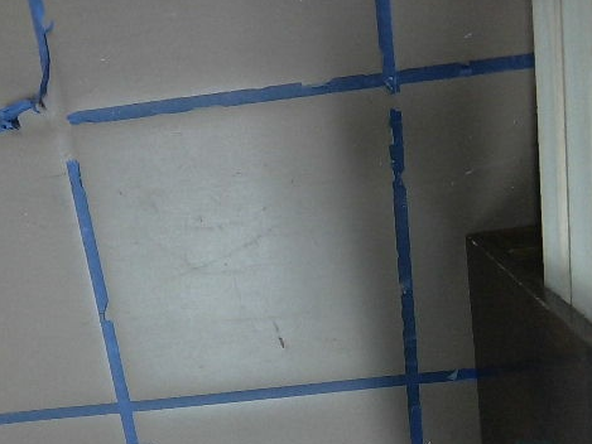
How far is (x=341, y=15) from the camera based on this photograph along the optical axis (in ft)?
1.359

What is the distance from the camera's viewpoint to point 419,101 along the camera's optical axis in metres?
0.426

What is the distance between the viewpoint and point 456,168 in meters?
0.437

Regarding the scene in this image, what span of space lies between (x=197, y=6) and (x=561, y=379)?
0.328m

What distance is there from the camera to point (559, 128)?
0.979 feet

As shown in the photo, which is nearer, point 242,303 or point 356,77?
point 356,77

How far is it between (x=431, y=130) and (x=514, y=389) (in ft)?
0.615

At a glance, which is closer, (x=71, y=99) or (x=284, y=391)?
(x=71, y=99)

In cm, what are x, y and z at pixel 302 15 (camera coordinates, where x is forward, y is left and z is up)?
(41.4, -0.4, 14.3)

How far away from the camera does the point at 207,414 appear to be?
48.5 cm

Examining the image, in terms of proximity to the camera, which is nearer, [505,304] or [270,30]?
[505,304]

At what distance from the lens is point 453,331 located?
46.6 centimetres

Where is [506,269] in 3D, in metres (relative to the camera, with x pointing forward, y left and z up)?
(0.360, -0.129, -0.029)

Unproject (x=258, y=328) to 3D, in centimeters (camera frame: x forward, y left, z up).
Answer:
(46.7, 3.1, -8.6)

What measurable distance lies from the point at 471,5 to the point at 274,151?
169 mm

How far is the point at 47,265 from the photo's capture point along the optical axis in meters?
0.457

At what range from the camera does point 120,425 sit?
19.24 inches

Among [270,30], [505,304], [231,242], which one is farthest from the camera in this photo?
[231,242]

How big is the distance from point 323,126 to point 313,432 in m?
0.254

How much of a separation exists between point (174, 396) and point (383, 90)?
0.973 ft

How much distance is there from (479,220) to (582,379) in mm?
195

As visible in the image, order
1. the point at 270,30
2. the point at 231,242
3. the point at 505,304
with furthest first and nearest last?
the point at 231,242, the point at 270,30, the point at 505,304

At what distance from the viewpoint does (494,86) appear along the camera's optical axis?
1.389ft
